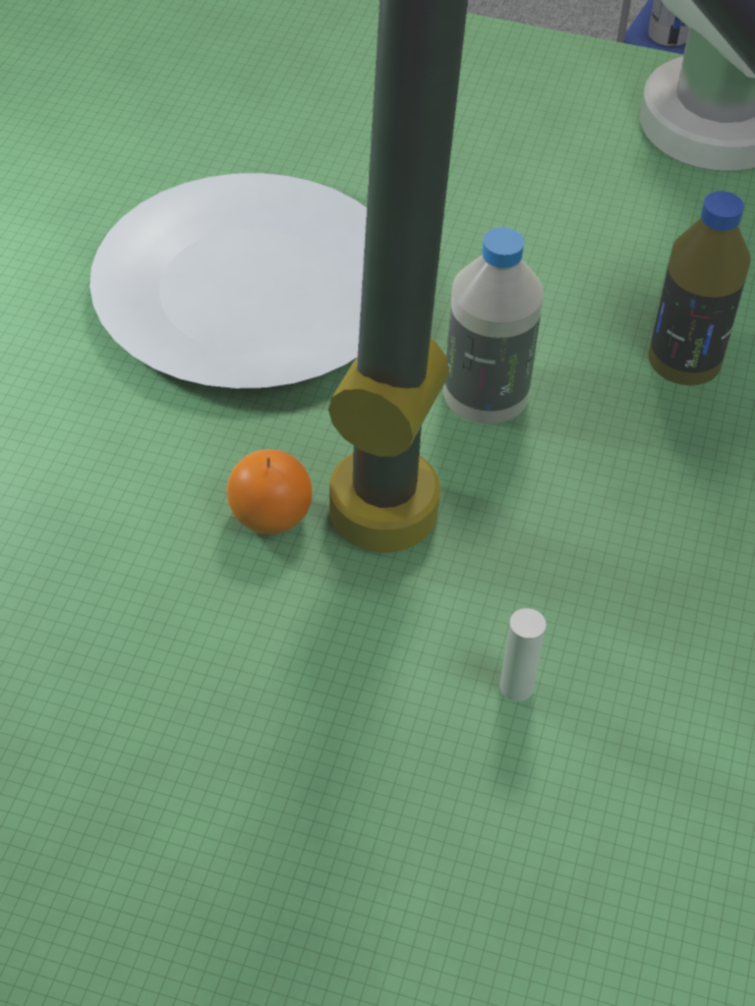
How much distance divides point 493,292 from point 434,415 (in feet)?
0.443

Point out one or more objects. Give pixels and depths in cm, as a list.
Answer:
- plate (236, 280): 135.8 cm

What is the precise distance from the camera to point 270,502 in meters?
1.146

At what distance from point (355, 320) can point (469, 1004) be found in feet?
1.913

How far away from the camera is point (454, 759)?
1.070 m

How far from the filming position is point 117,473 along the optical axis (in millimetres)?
1222

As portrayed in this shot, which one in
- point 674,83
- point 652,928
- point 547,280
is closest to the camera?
point 652,928

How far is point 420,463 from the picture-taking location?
119.1 centimetres

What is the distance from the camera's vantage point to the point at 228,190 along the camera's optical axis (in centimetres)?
141.4

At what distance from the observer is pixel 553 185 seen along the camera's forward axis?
1.457m

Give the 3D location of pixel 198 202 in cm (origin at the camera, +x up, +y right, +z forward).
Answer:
(26.5, -15.8, 140.5)

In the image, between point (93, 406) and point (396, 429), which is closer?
point (396, 429)

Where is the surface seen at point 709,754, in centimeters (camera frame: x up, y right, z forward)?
(-17.1, 22.5, 107.8)

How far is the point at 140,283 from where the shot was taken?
1345mm

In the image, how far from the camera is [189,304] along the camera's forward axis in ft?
4.389

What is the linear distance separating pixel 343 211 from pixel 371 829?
59.5 cm

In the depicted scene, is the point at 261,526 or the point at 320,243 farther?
the point at 320,243

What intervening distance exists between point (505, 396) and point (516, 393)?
10 millimetres
